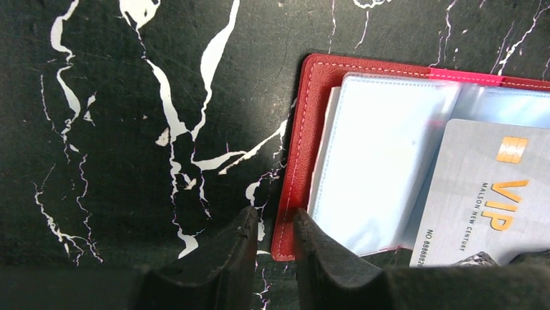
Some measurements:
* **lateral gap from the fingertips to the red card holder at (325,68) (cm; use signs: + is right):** 2
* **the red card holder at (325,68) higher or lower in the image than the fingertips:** higher
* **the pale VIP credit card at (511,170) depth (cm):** 13
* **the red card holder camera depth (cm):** 12
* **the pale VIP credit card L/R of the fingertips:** right
